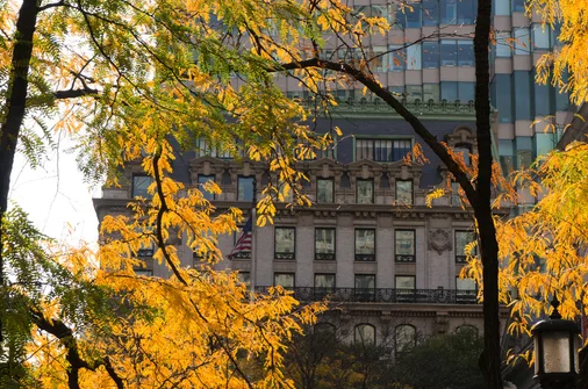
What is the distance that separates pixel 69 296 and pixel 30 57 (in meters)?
2.29

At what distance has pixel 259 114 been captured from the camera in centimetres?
1109

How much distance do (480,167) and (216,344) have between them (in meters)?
11.1

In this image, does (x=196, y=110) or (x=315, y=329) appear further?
(x=315, y=329)

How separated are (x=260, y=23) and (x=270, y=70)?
1.04 m

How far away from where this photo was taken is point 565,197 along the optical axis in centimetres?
1299

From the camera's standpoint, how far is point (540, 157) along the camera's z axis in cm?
1454

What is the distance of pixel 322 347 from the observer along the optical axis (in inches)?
2259

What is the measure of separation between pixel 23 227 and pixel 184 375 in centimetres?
851

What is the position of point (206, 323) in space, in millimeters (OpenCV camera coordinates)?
(-961, 1413, 13406)

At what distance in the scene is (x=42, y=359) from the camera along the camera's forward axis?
16.3 m

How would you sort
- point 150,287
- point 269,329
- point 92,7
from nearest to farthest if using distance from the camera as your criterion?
point 92,7 → point 150,287 → point 269,329

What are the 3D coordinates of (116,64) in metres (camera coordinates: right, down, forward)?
(-1.58, -1.16, 10.88)

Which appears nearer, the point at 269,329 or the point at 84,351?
the point at 84,351

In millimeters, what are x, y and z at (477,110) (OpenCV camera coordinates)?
(1367, -625, 9130)

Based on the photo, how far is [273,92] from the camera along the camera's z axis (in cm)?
1107

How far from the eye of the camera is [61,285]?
8777mm

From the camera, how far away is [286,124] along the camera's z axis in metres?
11.2

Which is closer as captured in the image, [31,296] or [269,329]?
[31,296]

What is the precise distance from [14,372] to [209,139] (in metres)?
3.26

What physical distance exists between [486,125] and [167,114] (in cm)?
292

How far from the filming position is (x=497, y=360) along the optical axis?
28.0 feet

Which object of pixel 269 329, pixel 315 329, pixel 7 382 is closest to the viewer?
pixel 7 382
